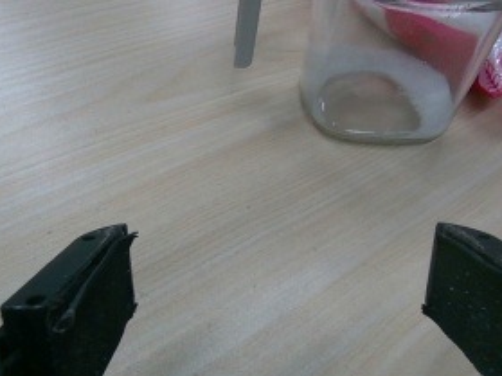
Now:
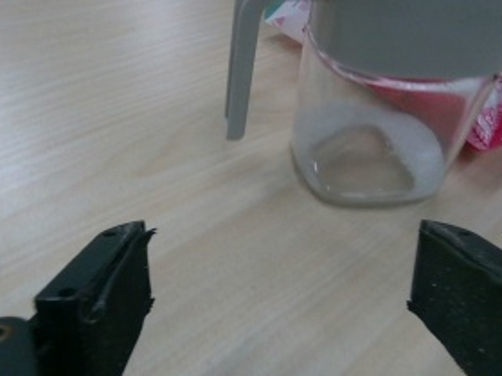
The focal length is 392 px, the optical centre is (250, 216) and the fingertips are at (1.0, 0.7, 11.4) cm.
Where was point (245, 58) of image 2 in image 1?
out of view
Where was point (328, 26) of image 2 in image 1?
out of view
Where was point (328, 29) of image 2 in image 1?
out of view
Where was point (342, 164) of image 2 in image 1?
[350, 103]
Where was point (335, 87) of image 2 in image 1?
[348, 29]
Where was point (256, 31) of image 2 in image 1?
out of view
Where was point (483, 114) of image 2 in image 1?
[499, 57]
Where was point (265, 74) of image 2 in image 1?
[282, 16]
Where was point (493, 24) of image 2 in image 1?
out of view
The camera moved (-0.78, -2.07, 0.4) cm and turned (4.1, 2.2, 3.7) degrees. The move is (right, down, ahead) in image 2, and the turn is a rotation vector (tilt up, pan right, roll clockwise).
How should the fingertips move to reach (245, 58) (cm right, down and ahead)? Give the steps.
Same point in image 1: out of view, so can't triangulate
Estimated depth ≈ 15.1 cm
Right of the camera = (x - centre x) · depth / focal length = (245 - 250) · 15.1 / 392 = -0.2 cm
Down from the camera = (y - centre y) · depth / focal length = (58 - 216) · 15.1 / 392 = -6.1 cm
From the fingertips = (right, down, depth) - fingertips = (-0.2, -6.1, 15.1) - (1.0, 0.7, 11.4) = (-1.2, -6.8, 3.7) cm
Is that point where the fingertips would close? no
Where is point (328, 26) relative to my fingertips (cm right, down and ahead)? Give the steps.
Same point in image 1: out of view, so can't triangulate
Estimated depth ≈ 15.5 cm
Right of the camera = (x - centre x) · depth / focal length = (328 - 250) · 15.5 / 392 = 3.1 cm
Down from the camera = (y - centre y) · depth / focal length = (26 - 216) · 15.5 / 392 = -7.5 cm
From the fingertips = (right, down, depth) - fingertips = (3.1, -7.5, 15.5) - (1.0, 0.7, 11.4) = (2.1, -8.2, 4.1) cm
Is that point where the fingertips would close? no
